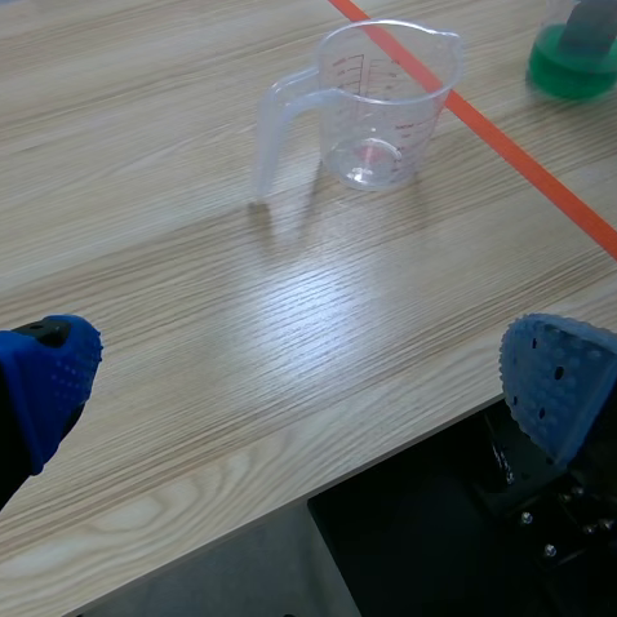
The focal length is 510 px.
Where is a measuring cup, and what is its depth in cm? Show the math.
Position in the image: (378, 114)
Edge pixels: (260, 108), (440, 108)
Apparent span = 440 - 260 = 180 px
Physical span: about 11.3 cm
Depth = focal length * physical span / apparent span = 510 * 11.3 / 180 = 32.0 cm
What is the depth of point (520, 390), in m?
0.106
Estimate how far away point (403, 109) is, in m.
0.299
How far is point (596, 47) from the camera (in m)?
0.390
